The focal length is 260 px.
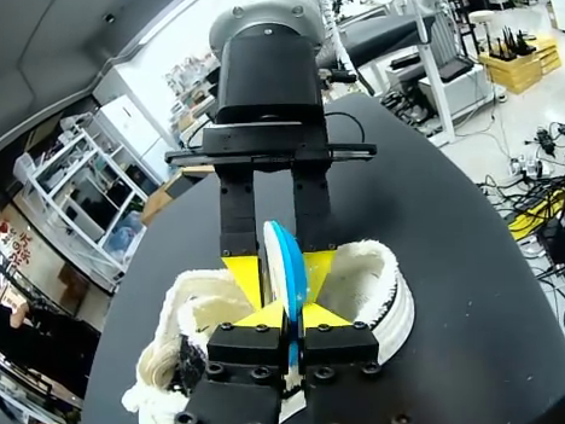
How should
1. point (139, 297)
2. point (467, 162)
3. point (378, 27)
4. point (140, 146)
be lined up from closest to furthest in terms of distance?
point (139, 297), point (378, 27), point (467, 162), point (140, 146)

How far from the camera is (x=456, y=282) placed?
14.2cm

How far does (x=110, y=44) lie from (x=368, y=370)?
5.440 metres

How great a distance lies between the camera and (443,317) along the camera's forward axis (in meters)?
0.133

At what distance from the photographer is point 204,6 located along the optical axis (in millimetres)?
3265

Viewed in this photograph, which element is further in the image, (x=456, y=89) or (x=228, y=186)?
(x=456, y=89)

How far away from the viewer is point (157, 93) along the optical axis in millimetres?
4216

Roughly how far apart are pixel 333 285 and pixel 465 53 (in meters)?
2.009

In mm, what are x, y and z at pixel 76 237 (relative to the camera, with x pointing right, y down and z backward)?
(-2564, 323, -2396)

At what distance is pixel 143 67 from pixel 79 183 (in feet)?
9.384

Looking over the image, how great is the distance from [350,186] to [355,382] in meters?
0.238

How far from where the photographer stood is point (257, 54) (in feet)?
0.462

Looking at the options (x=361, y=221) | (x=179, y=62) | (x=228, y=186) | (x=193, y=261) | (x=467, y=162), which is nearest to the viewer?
(x=228, y=186)

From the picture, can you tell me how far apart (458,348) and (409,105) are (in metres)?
1.839

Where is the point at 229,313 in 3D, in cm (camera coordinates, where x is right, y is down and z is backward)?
(-3.3, 6.2, -14.6)

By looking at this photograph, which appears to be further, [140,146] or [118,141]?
[140,146]

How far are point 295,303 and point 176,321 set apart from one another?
3.28 inches

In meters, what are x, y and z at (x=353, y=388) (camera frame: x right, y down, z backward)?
(0.021, 0.054, -0.062)

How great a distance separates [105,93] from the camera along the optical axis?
3.675 meters

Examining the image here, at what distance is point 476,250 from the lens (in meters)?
0.146

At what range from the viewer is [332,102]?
1.661ft

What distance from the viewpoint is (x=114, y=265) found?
2569 millimetres

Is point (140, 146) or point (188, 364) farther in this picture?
point (140, 146)
